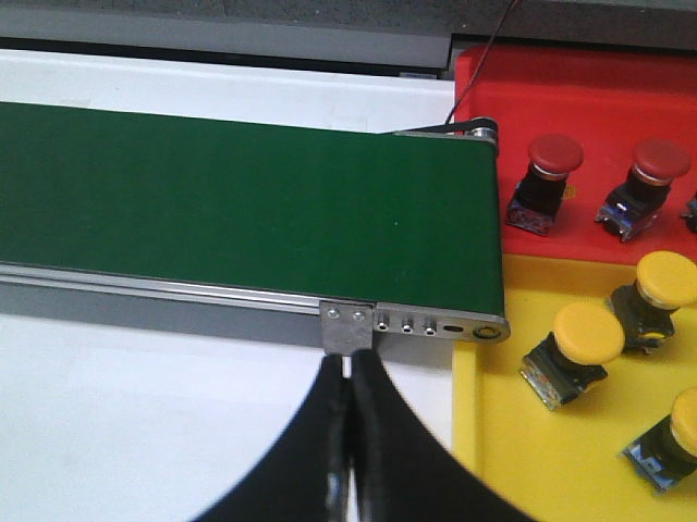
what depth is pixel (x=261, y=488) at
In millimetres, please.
around 68mm
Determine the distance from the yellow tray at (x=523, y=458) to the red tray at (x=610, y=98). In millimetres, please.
around 369mm
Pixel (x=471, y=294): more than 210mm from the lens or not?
yes
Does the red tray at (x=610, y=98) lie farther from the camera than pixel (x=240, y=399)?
yes
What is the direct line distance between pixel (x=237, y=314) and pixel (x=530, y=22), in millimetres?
around 363mm
